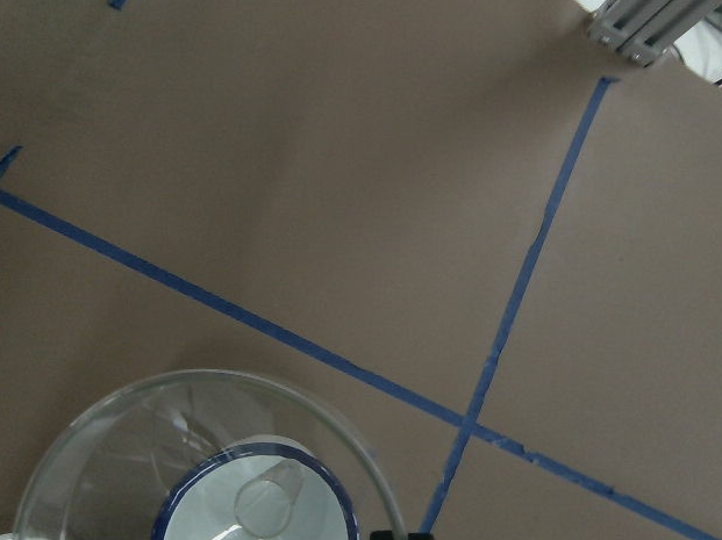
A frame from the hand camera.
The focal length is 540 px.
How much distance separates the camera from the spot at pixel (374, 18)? 46.9 cm, roughly.
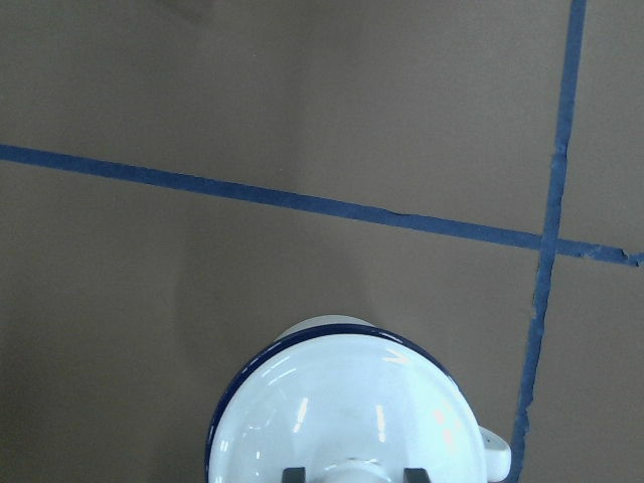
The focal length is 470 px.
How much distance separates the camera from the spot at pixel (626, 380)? 28.9 cm, roughly.
